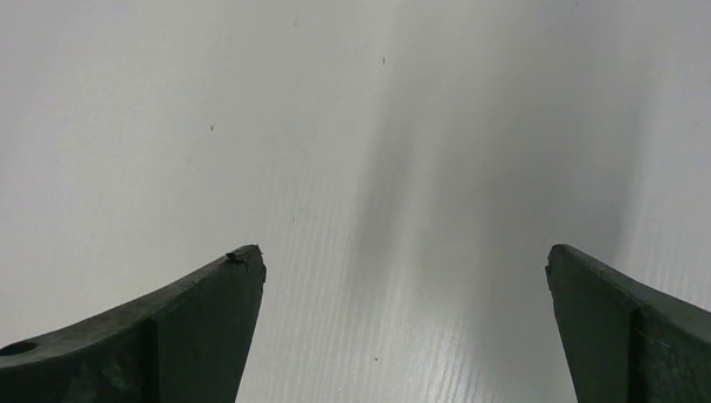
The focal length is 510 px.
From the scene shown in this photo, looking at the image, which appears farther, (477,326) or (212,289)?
(477,326)

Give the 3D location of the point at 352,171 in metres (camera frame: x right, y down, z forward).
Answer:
(-0.001, -0.018, 0.311)

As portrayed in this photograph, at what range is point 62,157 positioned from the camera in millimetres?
370

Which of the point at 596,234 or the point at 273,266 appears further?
the point at 273,266

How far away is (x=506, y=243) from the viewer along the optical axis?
0.927 ft

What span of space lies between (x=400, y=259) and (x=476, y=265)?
0.147 ft

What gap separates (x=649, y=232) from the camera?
0.262 metres

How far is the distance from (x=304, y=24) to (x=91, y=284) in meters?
0.223

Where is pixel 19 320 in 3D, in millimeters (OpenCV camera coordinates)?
(-229, 81, 370)

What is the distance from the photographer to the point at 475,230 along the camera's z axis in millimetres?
288

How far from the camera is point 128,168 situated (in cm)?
35.5

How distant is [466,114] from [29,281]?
0.317 meters

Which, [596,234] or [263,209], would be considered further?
[263,209]

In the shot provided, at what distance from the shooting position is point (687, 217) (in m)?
0.257

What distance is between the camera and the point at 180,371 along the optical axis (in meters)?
0.101

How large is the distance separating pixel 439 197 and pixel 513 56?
0.307ft

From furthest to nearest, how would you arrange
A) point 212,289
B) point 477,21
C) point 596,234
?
point 477,21
point 596,234
point 212,289

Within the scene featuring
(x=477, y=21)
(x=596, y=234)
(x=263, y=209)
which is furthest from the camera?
(x=263, y=209)

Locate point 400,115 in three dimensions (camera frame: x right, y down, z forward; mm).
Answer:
(28, -52, 305)

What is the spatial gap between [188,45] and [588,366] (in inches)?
12.64

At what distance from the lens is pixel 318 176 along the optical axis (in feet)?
1.040

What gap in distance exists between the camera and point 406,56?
1.005 feet

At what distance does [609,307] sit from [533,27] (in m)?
0.230
